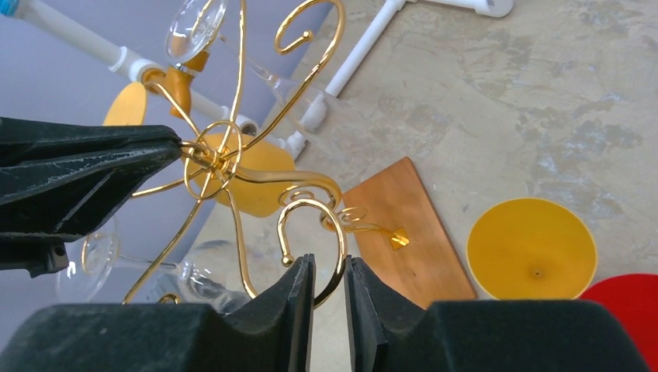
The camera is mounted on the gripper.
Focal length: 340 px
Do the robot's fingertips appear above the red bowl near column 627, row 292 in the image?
yes
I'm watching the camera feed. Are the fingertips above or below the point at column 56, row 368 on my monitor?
above
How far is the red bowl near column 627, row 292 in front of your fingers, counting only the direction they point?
0.015 m
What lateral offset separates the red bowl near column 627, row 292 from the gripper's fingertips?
0.188 m right
